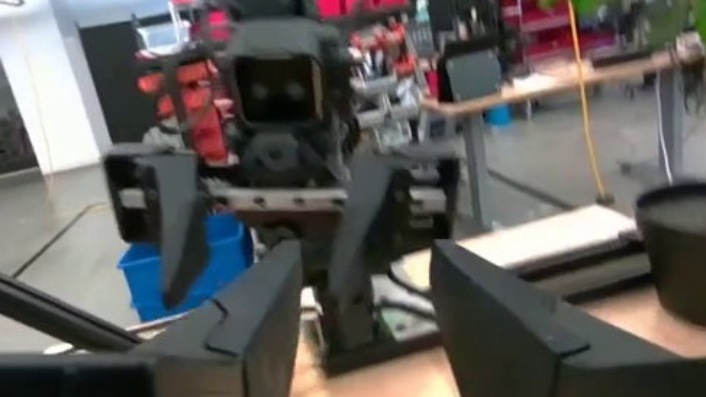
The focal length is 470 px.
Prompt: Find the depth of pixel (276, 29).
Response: around 23.0 centimeters

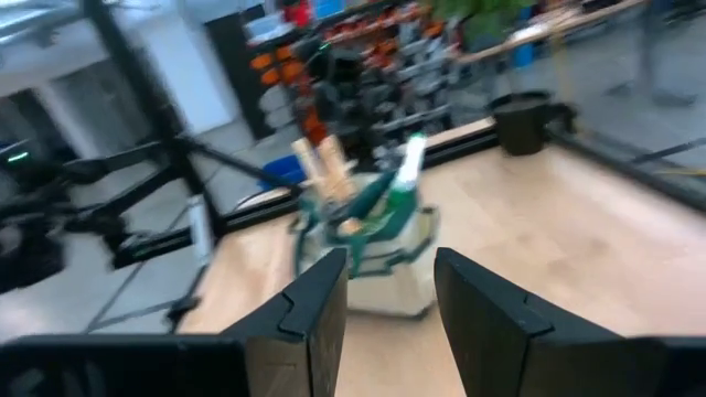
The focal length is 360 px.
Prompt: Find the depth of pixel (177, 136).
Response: around 70.5 centimeters

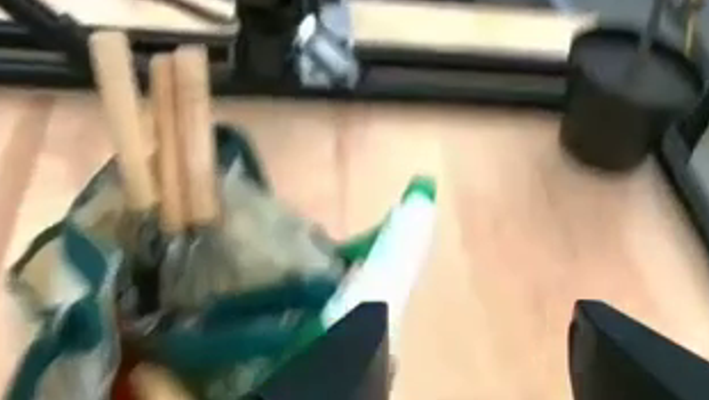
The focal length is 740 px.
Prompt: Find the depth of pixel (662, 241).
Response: around 60.6 centimeters

